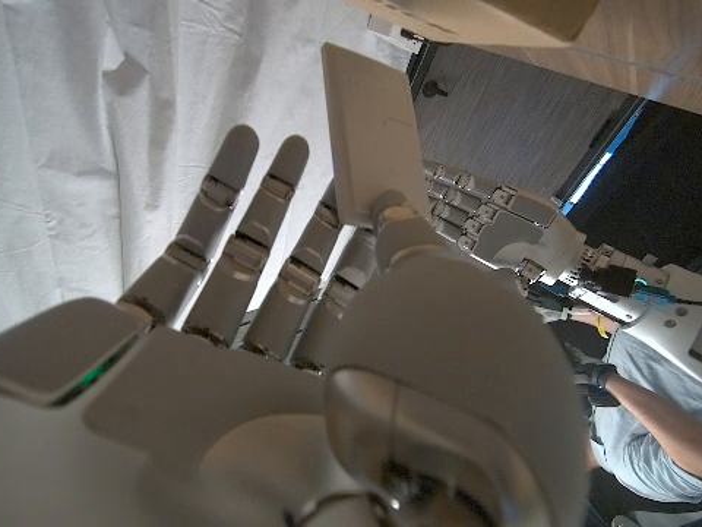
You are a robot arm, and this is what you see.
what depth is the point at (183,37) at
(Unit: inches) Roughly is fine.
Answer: 21in.
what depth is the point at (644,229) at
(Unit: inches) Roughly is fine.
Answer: 65in.
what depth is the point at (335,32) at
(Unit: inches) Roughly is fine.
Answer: 30in.
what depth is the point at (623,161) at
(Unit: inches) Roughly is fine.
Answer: 65in.
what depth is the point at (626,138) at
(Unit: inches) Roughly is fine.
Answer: 65in.
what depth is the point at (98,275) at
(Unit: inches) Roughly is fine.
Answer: 24in.
